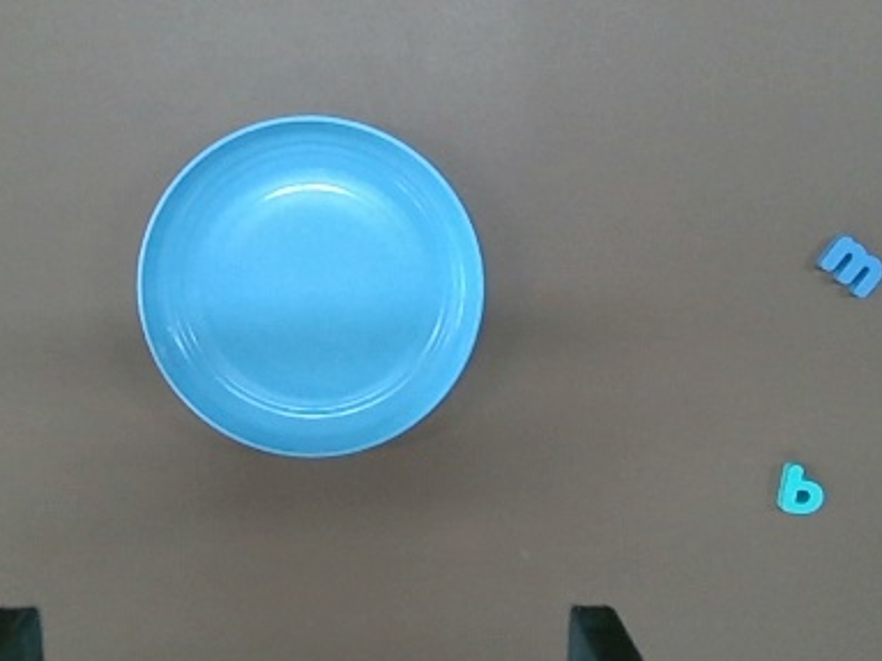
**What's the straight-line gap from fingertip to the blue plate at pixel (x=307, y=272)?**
0.372 metres

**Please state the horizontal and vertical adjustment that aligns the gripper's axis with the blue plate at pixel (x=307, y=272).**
0.024 metres left / 0.039 metres up

